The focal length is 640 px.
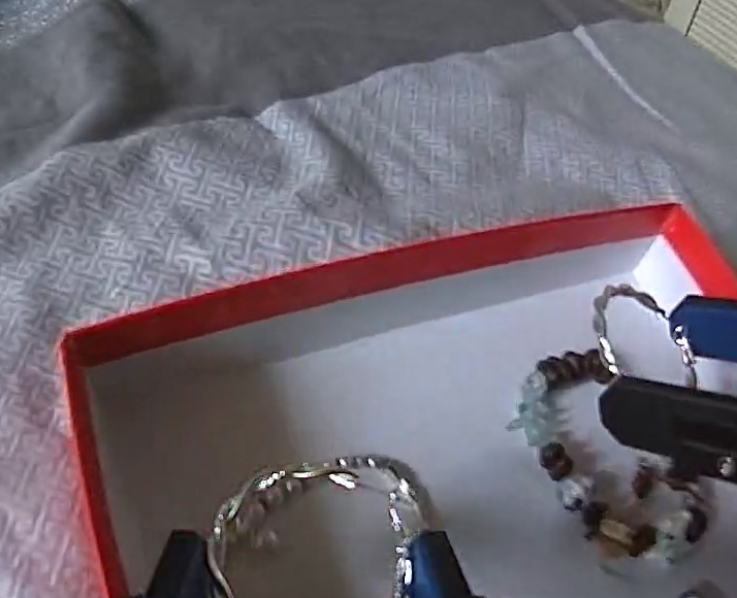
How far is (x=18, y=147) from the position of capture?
23.1 centimetres

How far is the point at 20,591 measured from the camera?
5.07 inches

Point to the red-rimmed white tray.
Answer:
(372,276)

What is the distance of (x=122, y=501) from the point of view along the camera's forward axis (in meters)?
0.148

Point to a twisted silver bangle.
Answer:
[310, 565]

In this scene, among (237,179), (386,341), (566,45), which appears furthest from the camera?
(566,45)

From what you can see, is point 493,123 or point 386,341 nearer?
point 386,341

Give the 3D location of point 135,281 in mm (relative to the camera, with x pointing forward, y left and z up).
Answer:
(194, 74, 7)

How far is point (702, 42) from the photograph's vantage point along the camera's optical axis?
3.167 ft

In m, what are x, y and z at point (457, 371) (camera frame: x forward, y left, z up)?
(0.193, -0.028, -0.022)

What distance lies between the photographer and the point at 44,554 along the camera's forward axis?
0.447ft

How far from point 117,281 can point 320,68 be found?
0.158 meters

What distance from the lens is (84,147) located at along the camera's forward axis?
0.705 ft

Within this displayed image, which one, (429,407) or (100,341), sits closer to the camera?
(100,341)

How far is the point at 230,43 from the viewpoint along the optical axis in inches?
11.98

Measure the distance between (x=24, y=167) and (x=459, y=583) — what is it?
218 millimetres

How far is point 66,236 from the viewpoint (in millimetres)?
201

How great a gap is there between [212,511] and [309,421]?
3.8cm

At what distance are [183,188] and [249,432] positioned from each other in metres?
0.099
